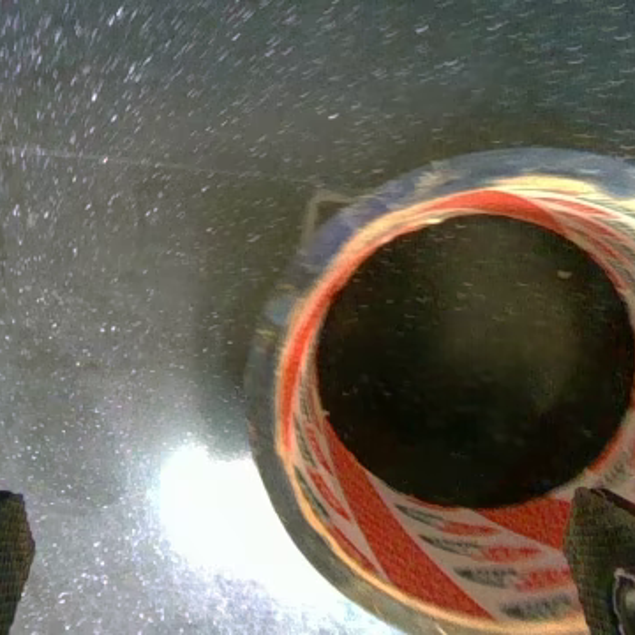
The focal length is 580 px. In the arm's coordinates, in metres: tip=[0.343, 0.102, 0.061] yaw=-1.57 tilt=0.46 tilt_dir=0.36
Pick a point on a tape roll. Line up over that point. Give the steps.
Tape roll: at (355, 510)
Going straight down, the gripper lands at: (311, 478)
Gap right in the image ≈ 0.008 m
Gap up in the image ≈ -0.010 m
Image right, in the arm's axes = (cos(yaw), sin(yaw)) = (cos(-1.57), sin(-1.57)) = (0.001, -1.000)
Image up, in the arm's axes = (-sin(yaw), cos(yaw)) = (1.000, 0.001)
Move = gap right · image right + gap up · image up = 0.008 · (0.001, -1.000) + (-0.010) · (1.000, 0.001) = (-0.010, -0.008) m
Target = tip + move = (0.343, 0.102) + (-0.010, -0.008) = (0.333, 0.094) m
Length of the move = √((-0.010)² + (-0.008)²) = 0.013 m
Already lined up (within 0.02 m)? 0.013 < 0.02, so yes
